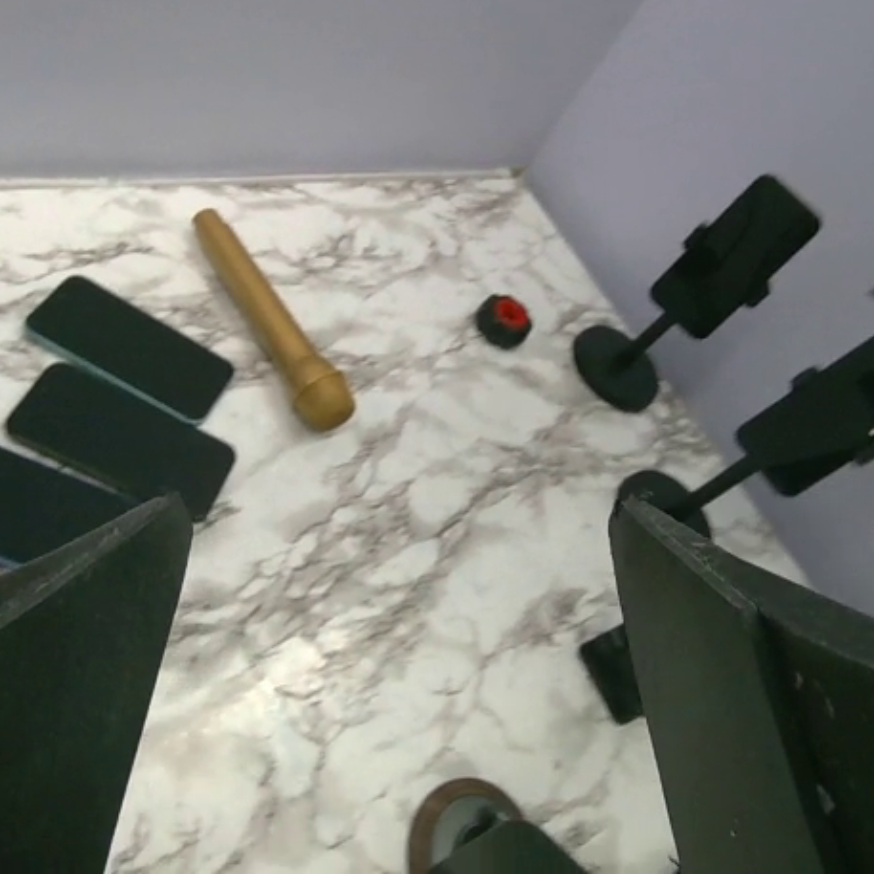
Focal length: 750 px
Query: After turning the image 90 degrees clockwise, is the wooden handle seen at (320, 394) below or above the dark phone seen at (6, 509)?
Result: below
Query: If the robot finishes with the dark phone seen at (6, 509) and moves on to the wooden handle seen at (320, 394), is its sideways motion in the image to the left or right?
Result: right
